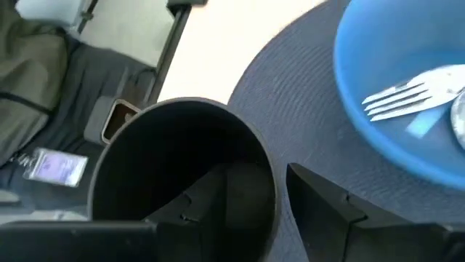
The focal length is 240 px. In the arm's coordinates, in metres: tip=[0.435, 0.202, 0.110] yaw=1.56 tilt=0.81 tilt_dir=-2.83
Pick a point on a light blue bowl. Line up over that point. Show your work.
Light blue bowl: pixel (401, 36)
Spot straight below the gripper: (284, 198)
Gap right in the image ≈ 0.106 m
Gap up in the image ≈ 0.118 m
Image right, in the arm's axes = (cos(yaw), sin(yaw)) = (cos(1.56), sin(1.56)) = (0.011, 1.000)
Image up, in the arm's axes = (-sin(yaw), cos(yaw)) = (-1.000, 0.011)
Move = gap right × image right + gap up × image up = 0.106 × (0.011, 1.000) + 0.118 × (-1.000, 0.011) = (-0.117, 0.107) m
New position = tip + move = (0.435, 0.202) + (-0.117, 0.107) = (0.318, 0.309) m
Length of the move = √((-0.117)² + 0.107²) = 0.159 m
Lined up before moving (within 0.02 m)? 0.159 ≥ 0.02, so no
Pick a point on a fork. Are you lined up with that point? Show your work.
Fork: pixel (433, 88)
Spot straight below the gripper: (284, 198)
Gap right in the image ≈ 0.118 m
Gap up in the image ≈ 0.072 m
Image right, in the arm's axes = (cos(yaw), sin(yaw)) = (cos(1.56), sin(1.56)) = (0.011, 1.000)
Image up, in the arm's axes = (-sin(yaw), cos(yaw)) = (-1.000, 0.011)
Move = gap right × image right + gap up × image up = 0.118 × (0.011, 1.000) + 0.072 × (-1.000, 0.011) = (-0.071, 0.119) m
New position = tip + move = (0.435, 0.202) + (-0.071, 0.119) = (0.364, 0.321) m
Length of the move = √((-0.071)² + 0.119²) = 0.139 m
Lined up (within 0.02 m)? 0.139 ≥ 0.02, so no
